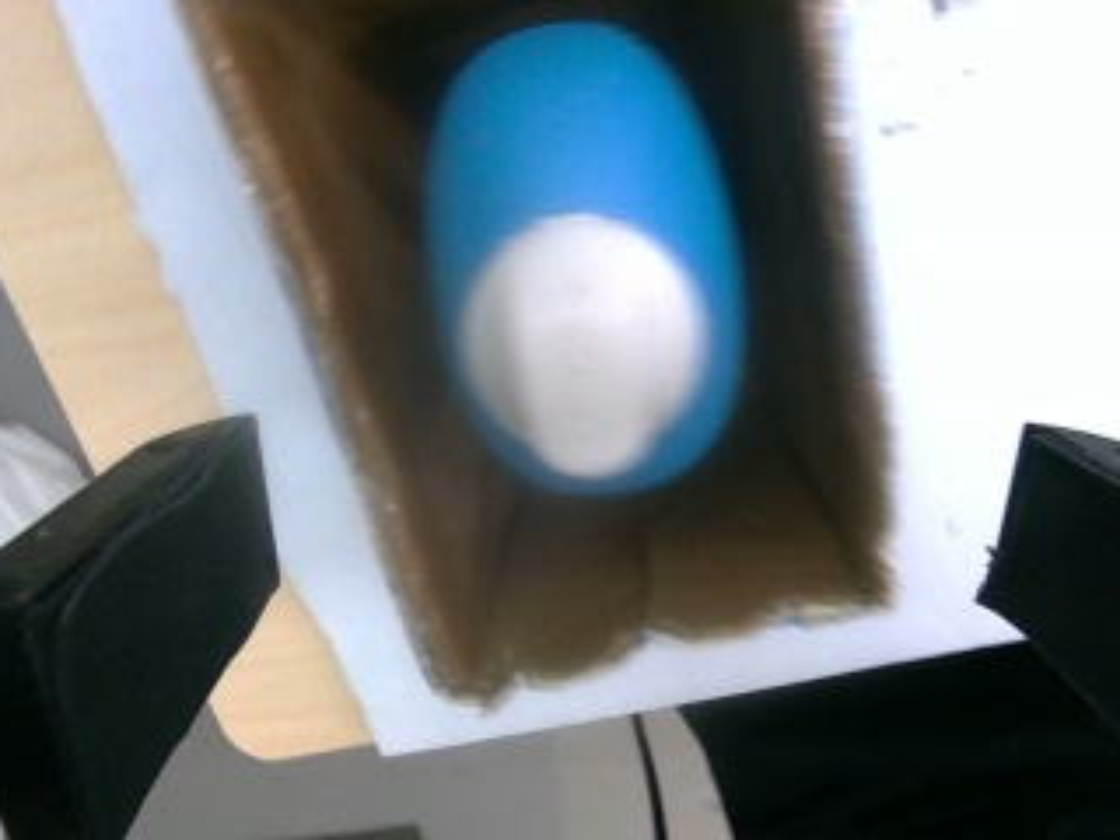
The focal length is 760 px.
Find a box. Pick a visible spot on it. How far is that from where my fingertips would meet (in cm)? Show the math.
Where the fingertips would meet: at (621, 471), depth ≈ 11.4 cm
Box: at (498, 607), depth ≈ 17.6 cm
Forward = object depth - fingertip depth = 17.6 - 11.4 = 6.2 cm
Right of the fingertips ≈ -2.3 cm
Down from the fingertips ≈ 3.6 cm
Distance = √(forward² + right² + down²) = √(6.2² + (-2.3)² + 3.6²) = 7.5 cm
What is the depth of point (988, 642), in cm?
32.9
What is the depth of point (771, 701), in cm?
55.6
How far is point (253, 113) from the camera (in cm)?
12.7
